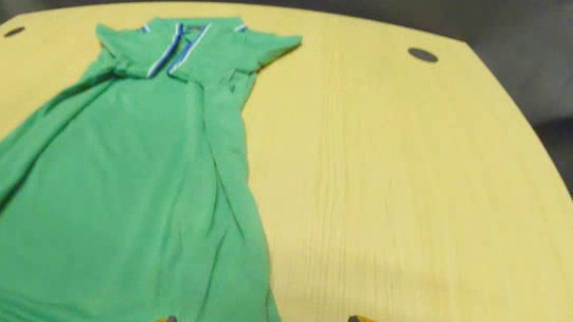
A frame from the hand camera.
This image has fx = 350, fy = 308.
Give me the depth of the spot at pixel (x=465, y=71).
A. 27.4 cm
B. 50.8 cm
B. 50.8 cm
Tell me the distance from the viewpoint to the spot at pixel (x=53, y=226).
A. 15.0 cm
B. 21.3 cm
B. 21.3 cm
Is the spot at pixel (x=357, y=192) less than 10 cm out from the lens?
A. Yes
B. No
B. No
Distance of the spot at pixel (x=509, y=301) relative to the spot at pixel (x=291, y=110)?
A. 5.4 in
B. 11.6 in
B. 11.6 in
